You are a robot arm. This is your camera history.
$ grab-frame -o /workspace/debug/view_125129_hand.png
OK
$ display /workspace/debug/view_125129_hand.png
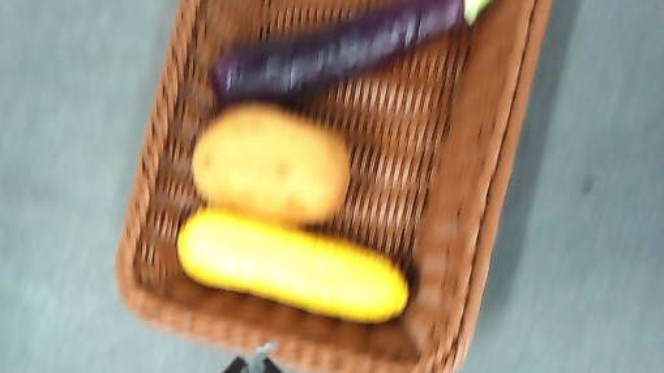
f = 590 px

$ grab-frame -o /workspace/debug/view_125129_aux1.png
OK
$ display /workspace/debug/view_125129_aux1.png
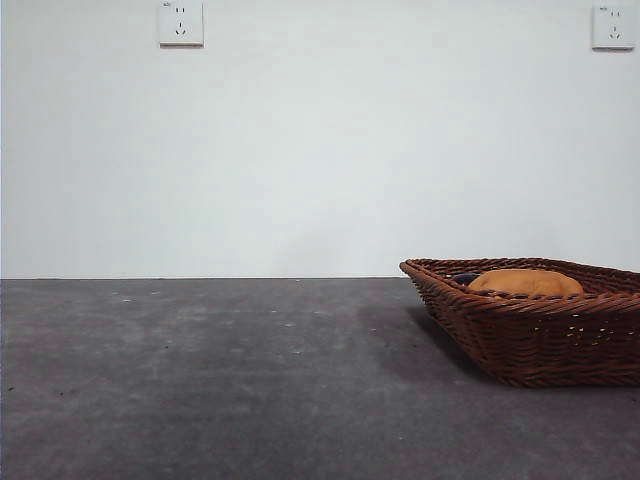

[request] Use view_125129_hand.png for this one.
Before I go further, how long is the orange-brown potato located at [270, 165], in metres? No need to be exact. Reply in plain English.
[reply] around 0.09 metres
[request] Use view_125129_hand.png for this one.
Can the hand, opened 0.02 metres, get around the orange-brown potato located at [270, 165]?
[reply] No.
